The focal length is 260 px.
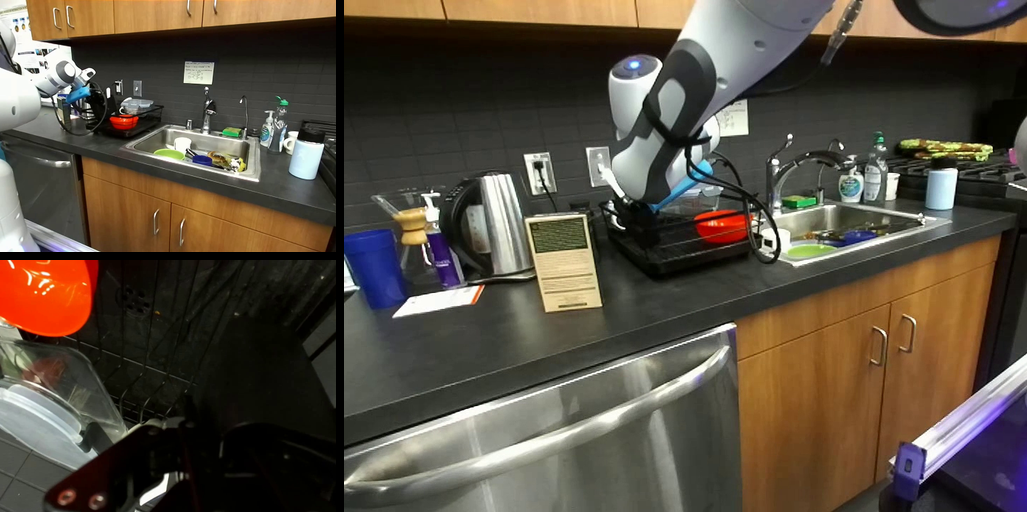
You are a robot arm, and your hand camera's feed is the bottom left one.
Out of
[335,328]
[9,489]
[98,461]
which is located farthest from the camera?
[9,489]

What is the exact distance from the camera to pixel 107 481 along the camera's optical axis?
87 millimetres

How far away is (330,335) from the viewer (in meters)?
0.224

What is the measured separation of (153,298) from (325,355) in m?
0.169

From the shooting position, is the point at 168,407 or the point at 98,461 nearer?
the point at 98,461

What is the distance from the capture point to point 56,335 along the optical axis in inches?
7.76

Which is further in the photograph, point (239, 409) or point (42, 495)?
point (42, 495)

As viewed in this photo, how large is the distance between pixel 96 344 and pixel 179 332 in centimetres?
11.0

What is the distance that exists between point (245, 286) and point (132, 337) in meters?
0.127

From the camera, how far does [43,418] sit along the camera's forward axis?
0.187 meters

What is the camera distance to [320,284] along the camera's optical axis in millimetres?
185

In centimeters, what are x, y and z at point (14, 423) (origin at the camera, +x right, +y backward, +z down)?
(-15.1, -24.5, 3.7)

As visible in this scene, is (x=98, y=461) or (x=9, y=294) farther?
(x=9, y=294)

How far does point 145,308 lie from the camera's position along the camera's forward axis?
0.248 m

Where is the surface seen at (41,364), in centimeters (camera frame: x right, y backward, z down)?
(-10.4, -20.4, -1.7)

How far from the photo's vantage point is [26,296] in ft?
0.638

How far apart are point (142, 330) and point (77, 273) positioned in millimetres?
91

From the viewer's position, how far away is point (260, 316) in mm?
216

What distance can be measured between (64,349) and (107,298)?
70mm

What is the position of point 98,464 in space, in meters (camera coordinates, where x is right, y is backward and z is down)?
(-0.026, -0.095, 0.029)

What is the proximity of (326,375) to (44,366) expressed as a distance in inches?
10.73

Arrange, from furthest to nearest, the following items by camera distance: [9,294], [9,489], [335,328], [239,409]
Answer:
[9,489], [335,328], [9,294], [239,409]

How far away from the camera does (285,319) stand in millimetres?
213
